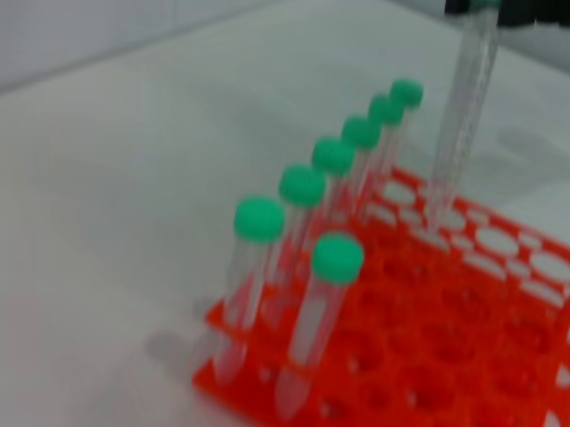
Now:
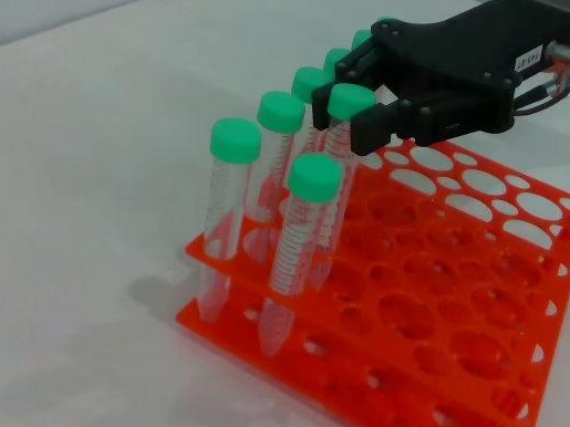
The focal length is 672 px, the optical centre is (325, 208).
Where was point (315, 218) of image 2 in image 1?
[336, 295]
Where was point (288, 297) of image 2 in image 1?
[305, 367]
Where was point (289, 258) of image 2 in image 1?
[308, 330]
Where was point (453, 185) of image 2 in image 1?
[467, 244]
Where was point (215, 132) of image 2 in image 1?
[239, 211]
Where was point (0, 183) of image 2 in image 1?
[20, 233]
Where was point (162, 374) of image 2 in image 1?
out of view
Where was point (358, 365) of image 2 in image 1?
out of view
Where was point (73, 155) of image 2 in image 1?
[92, 203]
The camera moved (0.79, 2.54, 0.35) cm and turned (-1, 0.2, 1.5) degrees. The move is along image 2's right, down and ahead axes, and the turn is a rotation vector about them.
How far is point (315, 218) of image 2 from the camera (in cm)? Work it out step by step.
In image 1: (336, 295)
Lens distortion: small
With the camera's turn undone = (336, 295) rotated by (1, -0.2, -1.5) degrees = (336, 283)
Disparity in y = 283 - 218 = 65 px
Pixels from centre = 283 - 208 = 75 px
Depth = (focal length · move down - pixels from centre · move ahead) / disparity = (672 · 2.54 - 75 · 0.35) / 65 = (1706.88 - 26.25) / 65 = 1680.63 / 65 = 25.9 cm
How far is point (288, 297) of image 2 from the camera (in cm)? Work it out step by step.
In image 1: (305, 367)
Lens distortion: small
With the camera's turn undone = (305, 367) rotated by (1, -0.2, -1.5) degrees = (307, 355)
Disparity in y = 355 - 297 = 58 px
Pixels from centre = 355 - 208 = 147 px
Depth = (focal length · move down - pixels from centre · move ahead) / disparity = (672 · 2.54 - 147 · 0.35) / 58 = (1706.88 - 51.45) / 58 = 1655.43 / 58 = 28.5 cm
